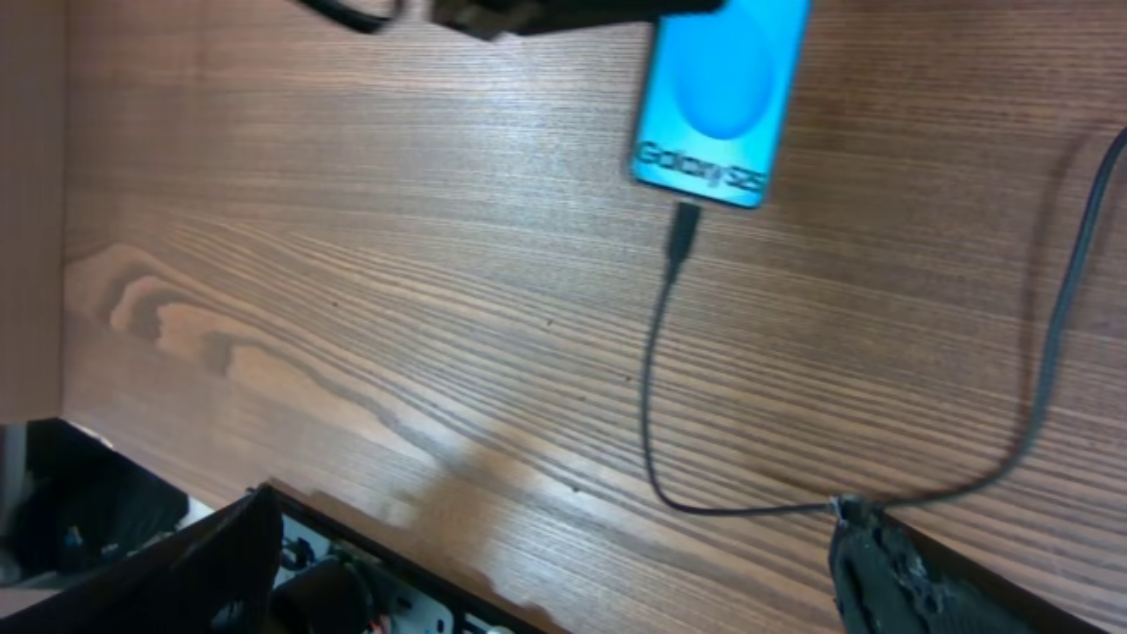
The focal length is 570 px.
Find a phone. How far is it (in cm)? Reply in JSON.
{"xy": [726, 51], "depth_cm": 21.9}
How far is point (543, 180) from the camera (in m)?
0.37
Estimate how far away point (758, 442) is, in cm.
31.7
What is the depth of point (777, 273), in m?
0.31
